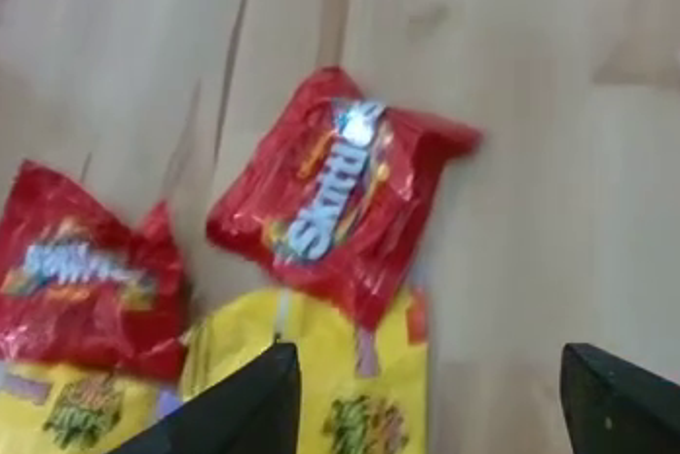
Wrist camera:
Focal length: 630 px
lateral correction for the yellow packet located at (353, 429)	left 0.017m
the red packet located at (334, 195) forward distance from tips along the gripper's axis	0.105m
the red packet located at (334, 195) L/R of the gripper	left
depth of the yellow packet located at (353, 429)	0.184m
